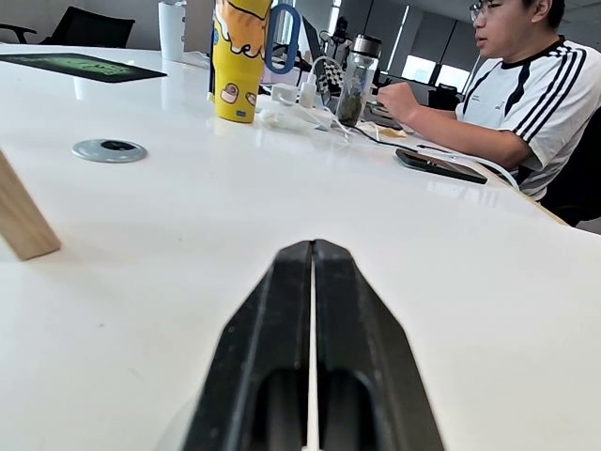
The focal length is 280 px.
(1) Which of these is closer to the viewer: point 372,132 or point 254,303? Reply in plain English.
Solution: I'd say point 254,303.
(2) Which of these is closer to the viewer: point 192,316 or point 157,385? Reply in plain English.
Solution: I'd say point 157,385.
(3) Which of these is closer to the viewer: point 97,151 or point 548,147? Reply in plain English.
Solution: I'd say point 97,151.
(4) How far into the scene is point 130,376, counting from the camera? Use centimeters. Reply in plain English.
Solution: Close to 11.2 centimeters.
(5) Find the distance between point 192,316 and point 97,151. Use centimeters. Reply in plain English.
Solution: About 22.2 centimeters.
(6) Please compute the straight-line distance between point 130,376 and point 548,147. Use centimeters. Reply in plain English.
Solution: 99.5 centimeters
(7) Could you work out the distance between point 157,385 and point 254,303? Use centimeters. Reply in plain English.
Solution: Roughly 7.7 centimeters in a straight line.
